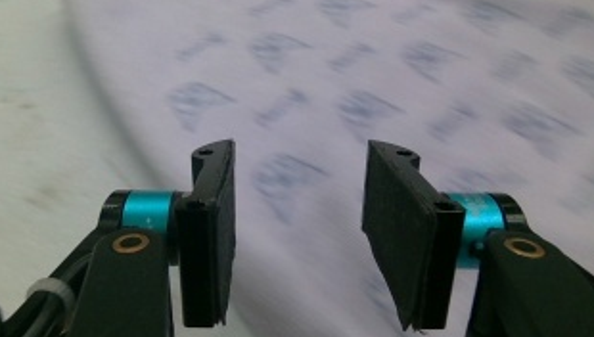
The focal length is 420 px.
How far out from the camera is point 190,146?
0.18 meters

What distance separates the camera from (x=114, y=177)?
0.17 m

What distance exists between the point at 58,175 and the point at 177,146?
0.169 ft

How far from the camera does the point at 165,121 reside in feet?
0.62

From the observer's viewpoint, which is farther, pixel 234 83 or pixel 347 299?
pixel 234 83

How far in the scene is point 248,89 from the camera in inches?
7.97

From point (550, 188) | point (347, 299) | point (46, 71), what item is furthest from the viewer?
point (46, 71)

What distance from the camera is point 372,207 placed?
0.350 feet

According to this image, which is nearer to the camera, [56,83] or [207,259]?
[207,259]

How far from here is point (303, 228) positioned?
162mm

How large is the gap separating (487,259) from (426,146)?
0.12 meters

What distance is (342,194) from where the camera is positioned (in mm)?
172

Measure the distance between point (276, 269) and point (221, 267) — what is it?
0.250 feet

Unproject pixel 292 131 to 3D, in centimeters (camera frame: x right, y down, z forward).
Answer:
(-0.3, -1.7, 18.9)

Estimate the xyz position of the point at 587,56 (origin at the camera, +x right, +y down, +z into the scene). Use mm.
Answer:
(152, -59, 229)

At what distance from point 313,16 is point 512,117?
0.382 ft

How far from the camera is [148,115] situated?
0.622 feet

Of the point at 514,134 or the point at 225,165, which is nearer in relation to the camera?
the point at 225,165

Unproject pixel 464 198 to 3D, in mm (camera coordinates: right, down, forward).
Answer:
(33, 6, 87)

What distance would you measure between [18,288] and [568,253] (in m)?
0.20

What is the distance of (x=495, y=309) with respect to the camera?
7.1 cm

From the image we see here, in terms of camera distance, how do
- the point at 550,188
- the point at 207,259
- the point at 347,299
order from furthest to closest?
the point at 550,188 → the point at 347,299 → the point at 207,259

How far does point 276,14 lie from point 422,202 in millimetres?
187
